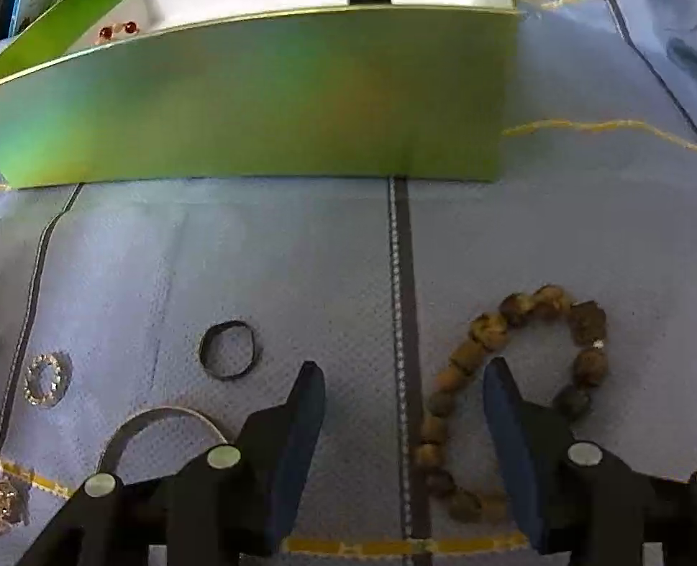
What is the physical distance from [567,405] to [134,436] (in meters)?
0.138

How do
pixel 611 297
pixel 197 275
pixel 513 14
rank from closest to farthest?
pixel 513 14 → pixel 611 297 → pixel 197 275

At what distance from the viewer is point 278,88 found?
0.141 metres

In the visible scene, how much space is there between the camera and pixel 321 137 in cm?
15.9

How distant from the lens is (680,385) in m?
0.109

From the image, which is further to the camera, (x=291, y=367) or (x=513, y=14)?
(x=291, y=367)

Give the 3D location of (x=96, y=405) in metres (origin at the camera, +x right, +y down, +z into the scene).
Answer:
(-0.093, 0.045, 0.139)

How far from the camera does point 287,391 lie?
0.134 metres

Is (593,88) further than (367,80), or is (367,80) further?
(593,88)

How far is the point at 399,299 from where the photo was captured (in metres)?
0.146

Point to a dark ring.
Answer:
[229,351]

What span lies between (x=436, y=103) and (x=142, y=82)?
110 mm

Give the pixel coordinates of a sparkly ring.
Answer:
[49,378]

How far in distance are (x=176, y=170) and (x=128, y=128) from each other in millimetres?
31

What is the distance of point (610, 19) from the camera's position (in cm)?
22.7

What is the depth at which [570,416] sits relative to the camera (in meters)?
0.112

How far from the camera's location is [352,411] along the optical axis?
128 mm

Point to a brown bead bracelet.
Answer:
[529,353]

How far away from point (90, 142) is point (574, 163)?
219 mm

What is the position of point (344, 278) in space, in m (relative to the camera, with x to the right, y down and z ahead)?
(-0.001, -0.001, 0.153)
